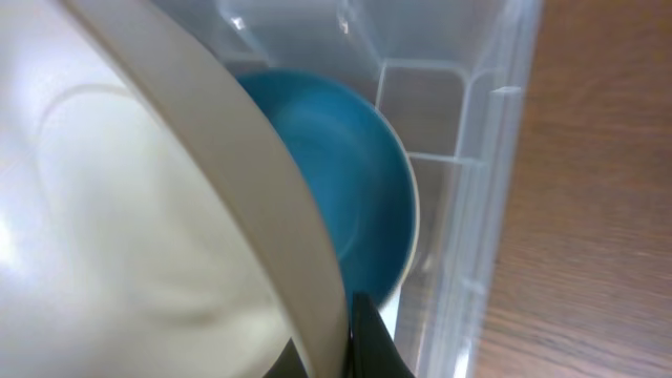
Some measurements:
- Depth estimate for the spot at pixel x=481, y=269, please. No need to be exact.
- Approx. 265 mm.
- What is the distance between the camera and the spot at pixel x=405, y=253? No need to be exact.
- Approx. 228 mm.
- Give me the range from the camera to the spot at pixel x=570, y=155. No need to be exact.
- Approx. 249 mm.
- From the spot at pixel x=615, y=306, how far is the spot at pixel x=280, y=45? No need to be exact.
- Approx. 337 mm.
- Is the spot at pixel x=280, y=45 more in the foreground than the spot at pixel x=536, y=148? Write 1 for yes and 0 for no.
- 0
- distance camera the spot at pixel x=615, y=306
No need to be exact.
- Approx. 238 mm.
